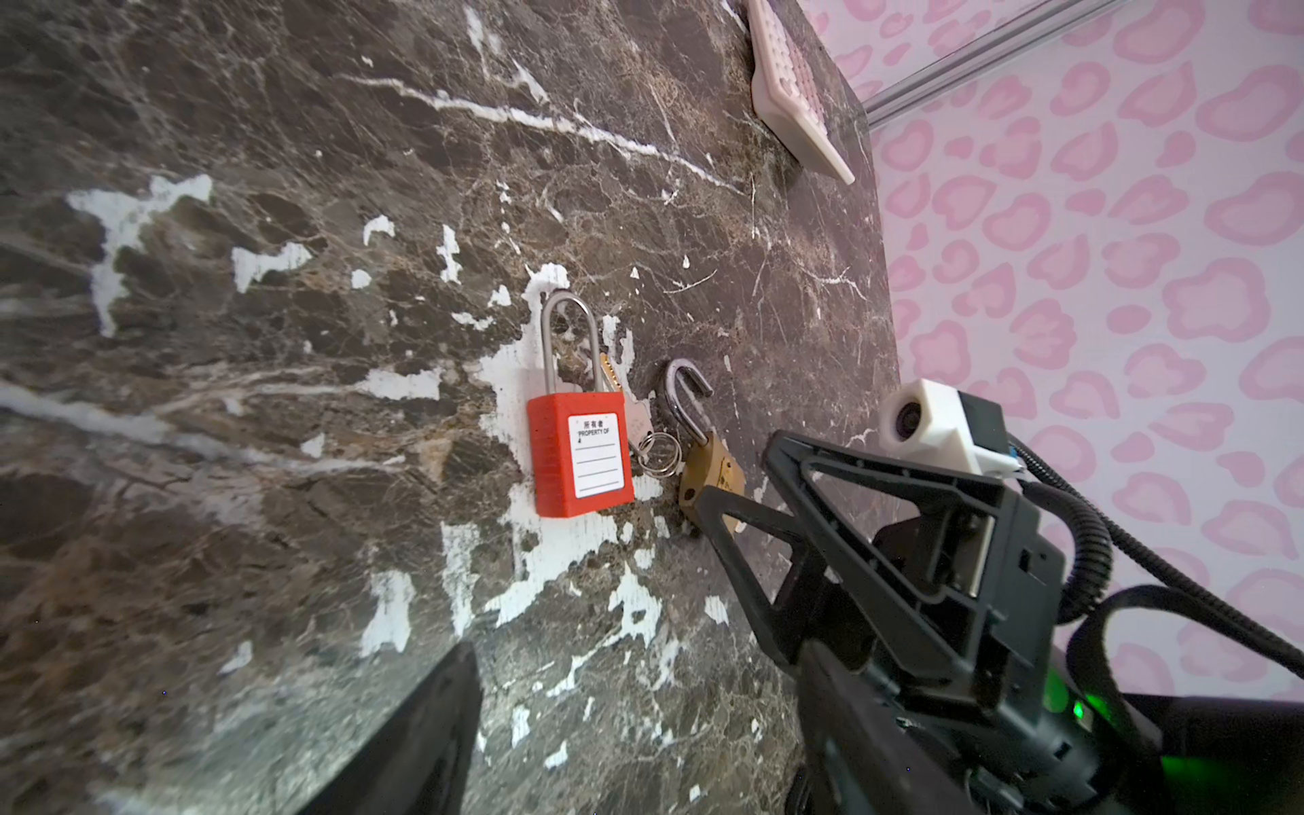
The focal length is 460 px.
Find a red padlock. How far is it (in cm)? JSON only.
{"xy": [577, 422], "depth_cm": 18.1}
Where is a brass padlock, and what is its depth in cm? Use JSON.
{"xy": [713, 468], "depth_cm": 25.1}
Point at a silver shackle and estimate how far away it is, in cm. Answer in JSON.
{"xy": [564, 293], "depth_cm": 19.6}
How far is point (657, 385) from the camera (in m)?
0.252
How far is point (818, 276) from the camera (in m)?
0.458
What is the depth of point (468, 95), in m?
0.185
